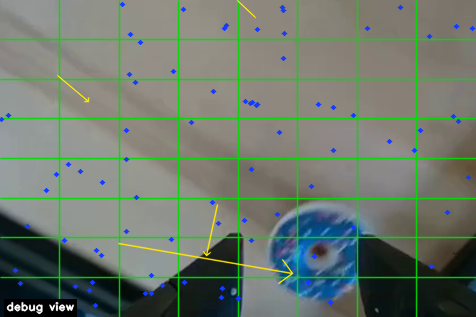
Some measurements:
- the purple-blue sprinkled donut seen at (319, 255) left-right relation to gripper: Right
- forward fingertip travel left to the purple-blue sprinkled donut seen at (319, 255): 7.6 centimetres
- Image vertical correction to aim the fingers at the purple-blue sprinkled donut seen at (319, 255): Down
